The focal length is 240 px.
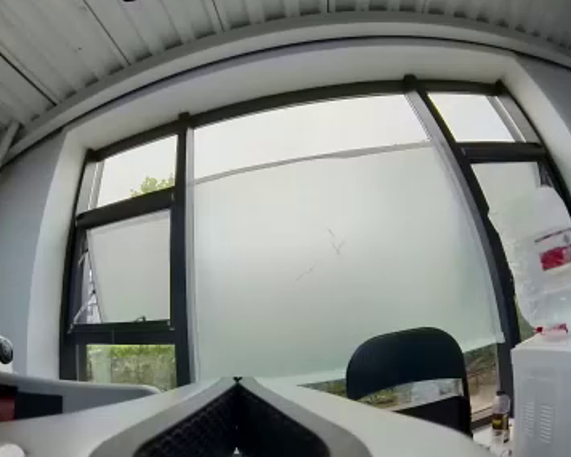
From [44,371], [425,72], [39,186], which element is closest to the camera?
[44,371]

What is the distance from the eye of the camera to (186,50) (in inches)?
53.01

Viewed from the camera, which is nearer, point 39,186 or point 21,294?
point 21,294

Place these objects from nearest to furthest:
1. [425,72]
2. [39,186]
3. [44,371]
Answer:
[44,371] → [39,186] → [425,72]

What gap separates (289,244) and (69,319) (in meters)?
1.456

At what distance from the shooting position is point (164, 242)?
51.96 inches

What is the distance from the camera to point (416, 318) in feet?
3.656

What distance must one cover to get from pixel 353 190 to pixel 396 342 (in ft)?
2.823

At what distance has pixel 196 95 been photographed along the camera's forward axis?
1508 millimetres

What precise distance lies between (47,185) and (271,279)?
1637mm

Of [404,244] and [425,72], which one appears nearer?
[404,244]

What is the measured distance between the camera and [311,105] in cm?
166.2

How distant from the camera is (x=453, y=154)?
133.4 cm

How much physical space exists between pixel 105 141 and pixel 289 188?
1546 mm

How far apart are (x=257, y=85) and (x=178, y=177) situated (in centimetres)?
82.0

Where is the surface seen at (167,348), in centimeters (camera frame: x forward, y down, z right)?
(108.2, 63.3, -61.1)

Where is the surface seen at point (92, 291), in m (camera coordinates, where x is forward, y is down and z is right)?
(1.244, 0.387, -1.255)

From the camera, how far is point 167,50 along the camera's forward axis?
4.528ft

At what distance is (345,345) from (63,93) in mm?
2629

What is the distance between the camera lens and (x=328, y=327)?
1.120m

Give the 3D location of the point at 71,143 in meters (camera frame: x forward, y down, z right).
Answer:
(1.404, -0.716, -1.593)

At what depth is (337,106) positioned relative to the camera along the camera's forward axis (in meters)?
1.648

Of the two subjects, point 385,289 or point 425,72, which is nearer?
point 385,289
